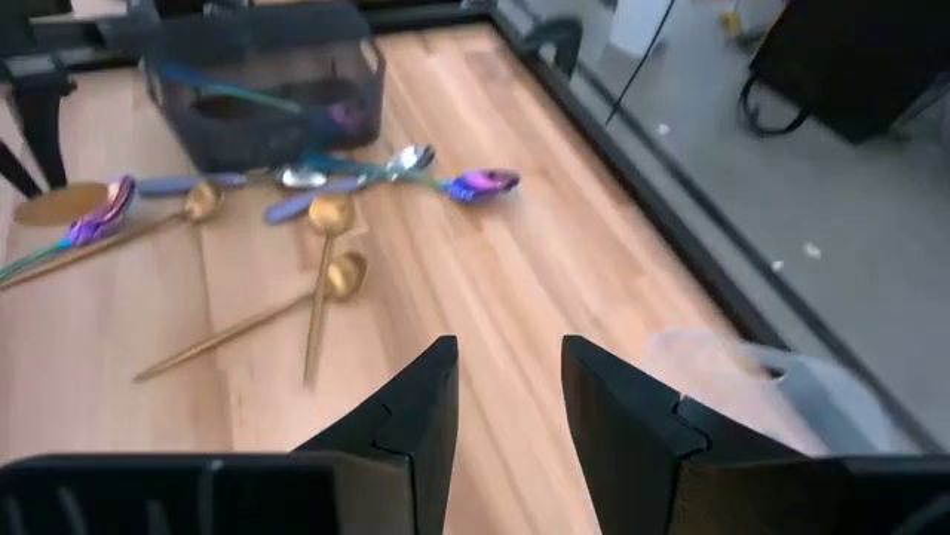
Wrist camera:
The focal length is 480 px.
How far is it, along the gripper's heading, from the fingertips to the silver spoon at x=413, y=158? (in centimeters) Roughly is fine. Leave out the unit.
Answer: 38
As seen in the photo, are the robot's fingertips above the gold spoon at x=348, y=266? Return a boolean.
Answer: False
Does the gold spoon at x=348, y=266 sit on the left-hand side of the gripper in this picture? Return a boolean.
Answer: True
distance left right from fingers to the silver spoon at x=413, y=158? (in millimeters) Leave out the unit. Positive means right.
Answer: -69
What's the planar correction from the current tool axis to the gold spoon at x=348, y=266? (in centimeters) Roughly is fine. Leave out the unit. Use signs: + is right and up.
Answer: -11, -8
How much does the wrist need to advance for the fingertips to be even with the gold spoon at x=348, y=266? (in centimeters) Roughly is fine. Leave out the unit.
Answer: 27
